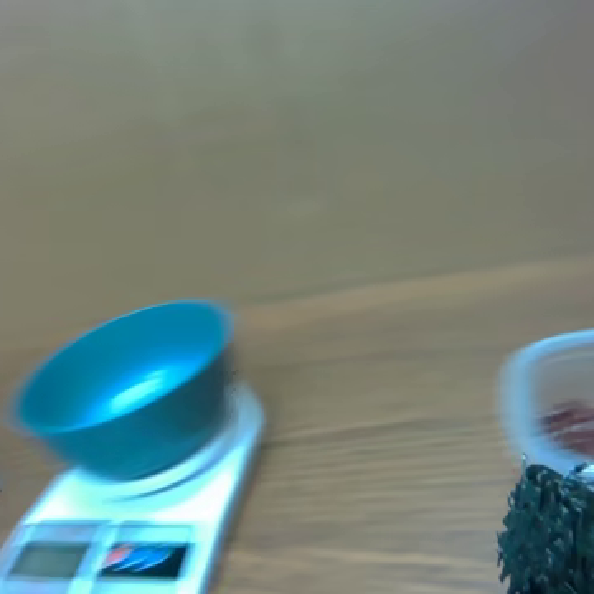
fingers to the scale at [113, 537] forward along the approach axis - 0.18 m
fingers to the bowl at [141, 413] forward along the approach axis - 0.20 m
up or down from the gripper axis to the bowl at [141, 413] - Down
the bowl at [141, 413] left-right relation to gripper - Left
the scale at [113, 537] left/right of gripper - Left
